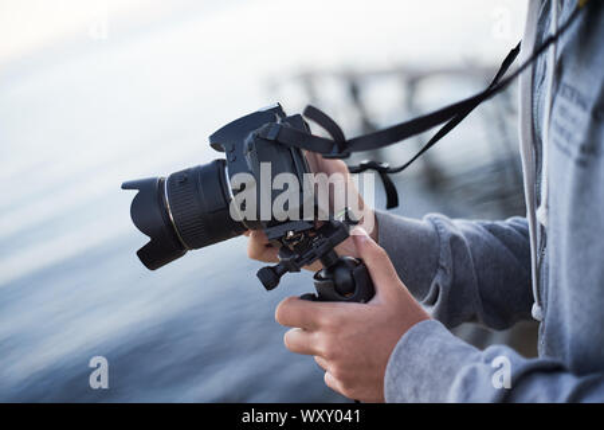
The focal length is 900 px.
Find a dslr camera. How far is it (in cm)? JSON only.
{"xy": [222, 218], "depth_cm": 76.4}
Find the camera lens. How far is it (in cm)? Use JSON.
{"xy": [183, 212], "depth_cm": 76.4}
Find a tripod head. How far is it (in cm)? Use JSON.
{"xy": [322, 250], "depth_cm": 72.7}
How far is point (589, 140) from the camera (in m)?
0.567
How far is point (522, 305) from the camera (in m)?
0.801
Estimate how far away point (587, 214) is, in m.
0.572
